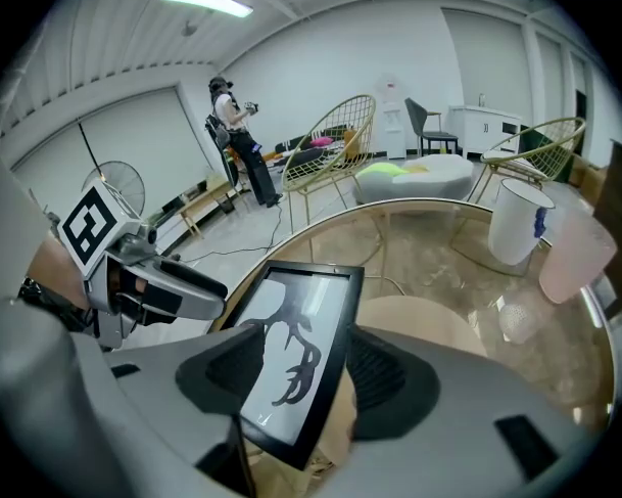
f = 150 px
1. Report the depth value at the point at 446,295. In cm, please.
Roughly 50.2cm from the viewpoint.
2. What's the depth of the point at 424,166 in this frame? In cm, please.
It's about 101.3cm away.
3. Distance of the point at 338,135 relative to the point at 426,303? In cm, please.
Looks like 280.1cm.
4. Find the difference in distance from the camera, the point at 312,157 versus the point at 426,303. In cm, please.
182.2cm farther.
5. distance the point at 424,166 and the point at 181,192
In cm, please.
approx 325.2cm
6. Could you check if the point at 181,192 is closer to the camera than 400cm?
Yep
